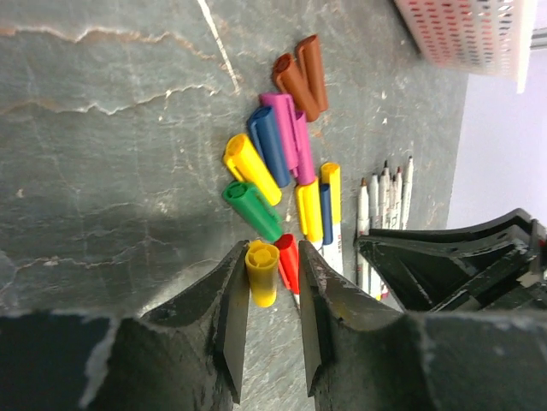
To grasp the yellow pen cap at x=242, y=158, the gripper must open about 14 mm.
Of the yellow pen cap at x=242, y=158 and the red cap at x=285, y=243, the shallower in depth is the yellow pen cap.
Judging from the image, the yellow pen cap at x=242, y=158 is about 32 mm long.
From the lens, the blue cap at x=262, y=126 is about 157 mm away.
